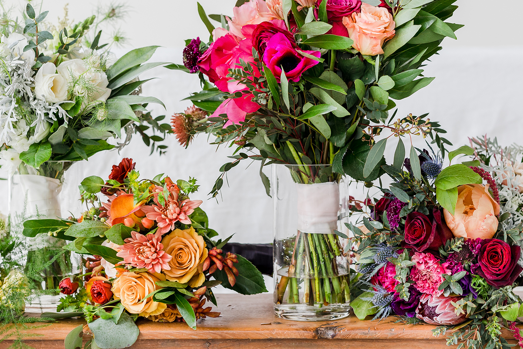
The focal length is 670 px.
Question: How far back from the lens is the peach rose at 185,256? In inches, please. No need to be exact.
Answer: 32 inches

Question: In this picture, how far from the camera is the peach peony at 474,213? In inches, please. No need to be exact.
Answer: 32 inches

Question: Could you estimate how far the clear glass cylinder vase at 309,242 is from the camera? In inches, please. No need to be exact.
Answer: 34 inches

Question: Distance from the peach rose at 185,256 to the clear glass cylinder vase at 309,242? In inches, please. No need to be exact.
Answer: 6 inches

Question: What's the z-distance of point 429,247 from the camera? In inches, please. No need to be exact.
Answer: 32 inches

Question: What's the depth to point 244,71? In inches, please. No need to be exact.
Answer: 30 inches

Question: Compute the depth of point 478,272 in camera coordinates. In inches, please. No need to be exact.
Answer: 32 inches

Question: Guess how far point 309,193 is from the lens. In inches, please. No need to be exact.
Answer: 34 inches

